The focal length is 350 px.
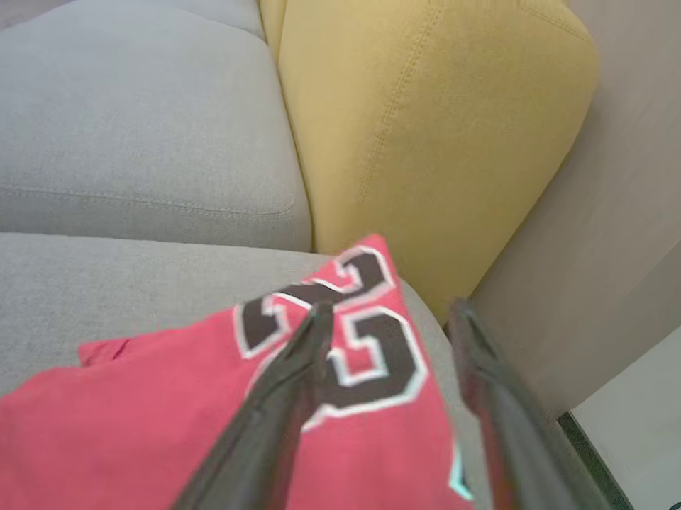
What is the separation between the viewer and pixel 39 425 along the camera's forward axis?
171 mm

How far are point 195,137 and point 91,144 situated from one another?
132 mm

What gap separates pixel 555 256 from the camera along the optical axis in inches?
20.32

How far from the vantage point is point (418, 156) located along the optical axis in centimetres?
42.8

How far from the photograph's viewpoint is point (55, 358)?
0.757 feet

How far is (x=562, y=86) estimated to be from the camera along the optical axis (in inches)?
15.92

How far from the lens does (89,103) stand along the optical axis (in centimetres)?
55.0

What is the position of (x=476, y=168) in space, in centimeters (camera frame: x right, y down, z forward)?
(17.7, -11.3, 44.7)

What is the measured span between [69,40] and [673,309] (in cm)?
115.0

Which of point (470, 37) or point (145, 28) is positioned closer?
point (470, 37)

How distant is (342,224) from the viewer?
19.91 inches

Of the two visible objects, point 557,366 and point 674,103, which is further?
point 557,366

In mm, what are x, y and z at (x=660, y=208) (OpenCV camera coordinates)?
(403, -61, 392)

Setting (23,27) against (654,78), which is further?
(23,27)

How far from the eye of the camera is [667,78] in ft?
1.293

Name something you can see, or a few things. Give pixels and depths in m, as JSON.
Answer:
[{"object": "garment", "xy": [144, 418], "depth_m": 0.171}, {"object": "beige wall", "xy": [675, 141], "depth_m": 0.383}, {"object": "yellow backrest", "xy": [427, 128], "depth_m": 0.408}]

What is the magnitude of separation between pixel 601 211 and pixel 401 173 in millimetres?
294

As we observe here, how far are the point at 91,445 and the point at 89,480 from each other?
0.050 feet
